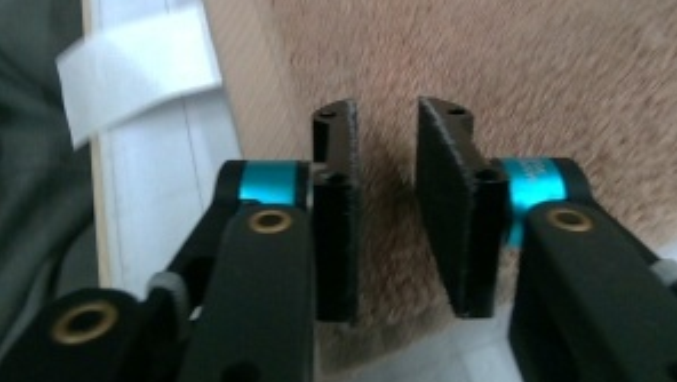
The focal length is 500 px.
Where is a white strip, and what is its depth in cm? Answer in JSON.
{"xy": [136, 72], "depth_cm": 15.1}
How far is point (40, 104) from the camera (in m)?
0.281
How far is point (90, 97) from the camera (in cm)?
14.9
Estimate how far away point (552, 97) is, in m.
0.132
